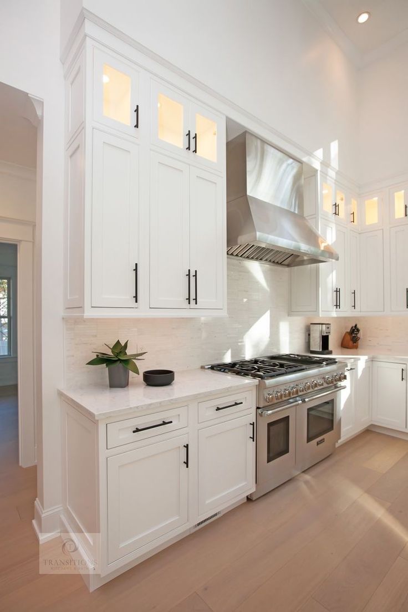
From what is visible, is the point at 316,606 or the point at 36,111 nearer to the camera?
the point at 316,606

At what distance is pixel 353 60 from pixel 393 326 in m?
3.52

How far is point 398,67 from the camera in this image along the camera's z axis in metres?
3.91

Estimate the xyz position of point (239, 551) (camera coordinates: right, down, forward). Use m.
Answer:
(0.21, 1.46, 1.89)

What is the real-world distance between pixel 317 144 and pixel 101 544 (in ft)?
12.7

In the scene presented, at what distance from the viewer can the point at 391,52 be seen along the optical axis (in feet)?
13.0

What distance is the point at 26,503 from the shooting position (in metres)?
2.35

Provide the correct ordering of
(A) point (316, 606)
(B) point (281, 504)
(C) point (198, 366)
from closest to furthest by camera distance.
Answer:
(A) point (316, 606)
(B) point (281, 504)
(C) point (198, 366)

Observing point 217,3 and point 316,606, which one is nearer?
point 316,606

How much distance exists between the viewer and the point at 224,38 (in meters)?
2.55

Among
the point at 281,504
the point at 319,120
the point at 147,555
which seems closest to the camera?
the point at 147,555

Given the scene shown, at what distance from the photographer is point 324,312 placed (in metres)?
3.49

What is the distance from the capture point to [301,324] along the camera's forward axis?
390 cm

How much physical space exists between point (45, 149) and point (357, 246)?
12.0 feet

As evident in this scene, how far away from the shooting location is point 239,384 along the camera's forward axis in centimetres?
219

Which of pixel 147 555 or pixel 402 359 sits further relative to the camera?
pixel 402 359

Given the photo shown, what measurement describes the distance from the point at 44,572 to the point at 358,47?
6008 millimetres

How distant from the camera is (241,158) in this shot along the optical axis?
280cm

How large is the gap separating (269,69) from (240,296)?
6.94ft

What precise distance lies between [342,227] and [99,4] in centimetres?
314

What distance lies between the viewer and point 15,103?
2064 millimetres

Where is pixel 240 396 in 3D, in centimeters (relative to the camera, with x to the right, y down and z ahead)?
(26, 64, 224)

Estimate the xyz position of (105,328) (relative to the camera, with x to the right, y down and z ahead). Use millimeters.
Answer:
(-705, 160, 2252)
